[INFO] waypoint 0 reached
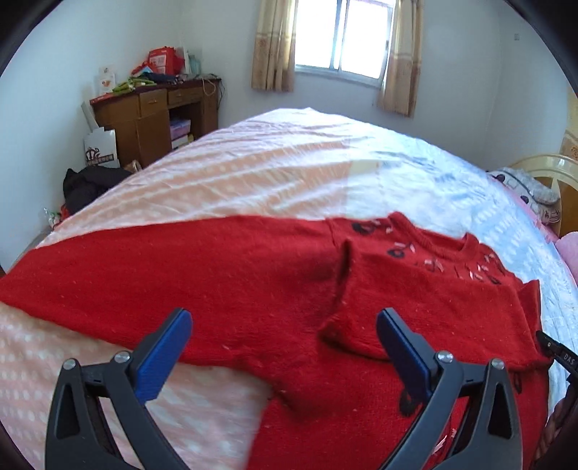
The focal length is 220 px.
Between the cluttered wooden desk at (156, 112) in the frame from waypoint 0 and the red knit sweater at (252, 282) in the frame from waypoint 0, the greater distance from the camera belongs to the cluttered wooden desk.
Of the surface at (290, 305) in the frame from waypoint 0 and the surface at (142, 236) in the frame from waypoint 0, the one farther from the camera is the surface at (142, 236) in the frame from waypoint 0.
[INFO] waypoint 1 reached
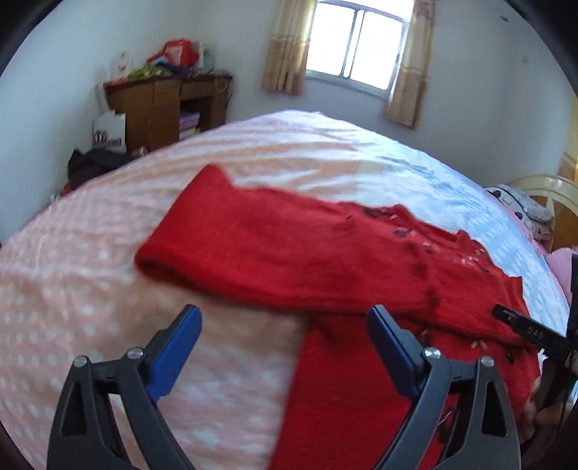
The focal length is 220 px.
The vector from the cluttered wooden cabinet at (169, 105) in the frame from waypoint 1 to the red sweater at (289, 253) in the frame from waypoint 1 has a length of 157 centimeters.
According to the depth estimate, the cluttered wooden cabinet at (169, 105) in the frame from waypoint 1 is 114 centimeters from the camera.
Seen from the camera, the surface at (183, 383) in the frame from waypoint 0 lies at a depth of 10 centimeters.
